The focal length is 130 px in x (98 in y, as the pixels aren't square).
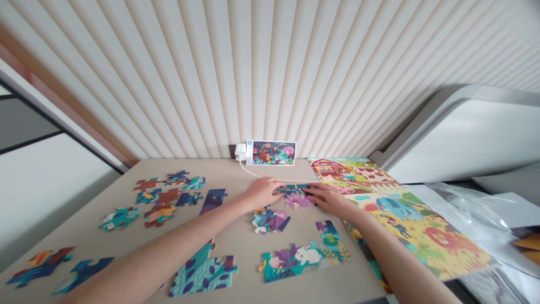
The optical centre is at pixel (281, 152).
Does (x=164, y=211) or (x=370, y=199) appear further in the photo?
(x=370, y=199)

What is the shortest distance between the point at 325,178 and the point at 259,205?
26.5 cm

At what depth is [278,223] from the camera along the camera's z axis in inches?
11.91

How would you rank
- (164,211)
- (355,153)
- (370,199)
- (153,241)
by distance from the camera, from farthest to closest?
(355,153) → (370,199) → (164,211) → (153,241)

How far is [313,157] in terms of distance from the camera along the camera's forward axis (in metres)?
0.560

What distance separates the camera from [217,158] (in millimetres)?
494

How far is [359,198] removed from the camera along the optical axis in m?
0.399

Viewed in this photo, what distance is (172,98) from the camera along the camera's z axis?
0.313 m

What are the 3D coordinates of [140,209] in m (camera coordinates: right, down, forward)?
(-0.318, 0.170, 0.296)

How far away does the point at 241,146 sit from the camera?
43.1 cm

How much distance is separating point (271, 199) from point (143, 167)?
0.423 meters

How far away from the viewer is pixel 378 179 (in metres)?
0.486

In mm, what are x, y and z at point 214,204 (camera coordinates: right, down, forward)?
(-164, 172, 325)

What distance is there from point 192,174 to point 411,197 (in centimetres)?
71.0

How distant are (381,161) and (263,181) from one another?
525 mm

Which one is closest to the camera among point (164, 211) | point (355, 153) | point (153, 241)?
point (153, 241)

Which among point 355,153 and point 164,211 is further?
point 355,153

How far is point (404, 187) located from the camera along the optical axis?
18.53 inches

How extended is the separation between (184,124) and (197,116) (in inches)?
2.18

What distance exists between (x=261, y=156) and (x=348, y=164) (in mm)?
365

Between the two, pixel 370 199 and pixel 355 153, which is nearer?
pixel 370 199

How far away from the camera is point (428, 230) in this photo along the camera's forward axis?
0.335 metres

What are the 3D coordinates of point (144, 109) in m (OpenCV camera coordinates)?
(-0.339, -0.144, 0.327)
